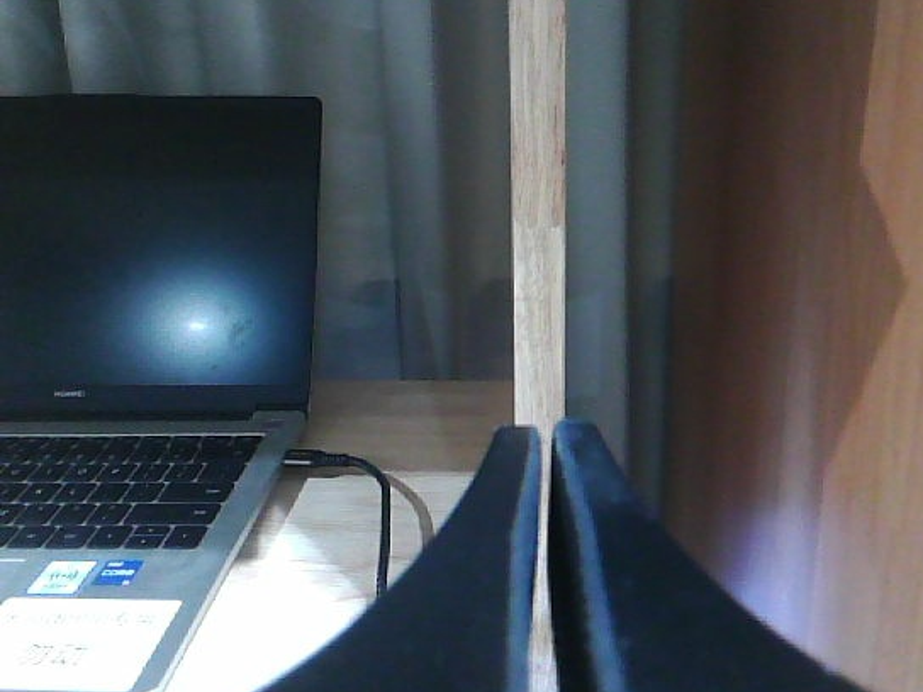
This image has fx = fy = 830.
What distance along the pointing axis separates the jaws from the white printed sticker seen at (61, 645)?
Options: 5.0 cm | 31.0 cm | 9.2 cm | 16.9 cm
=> 16.9 cm
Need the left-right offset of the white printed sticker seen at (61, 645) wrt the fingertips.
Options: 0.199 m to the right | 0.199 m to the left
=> 0.199 m to the left
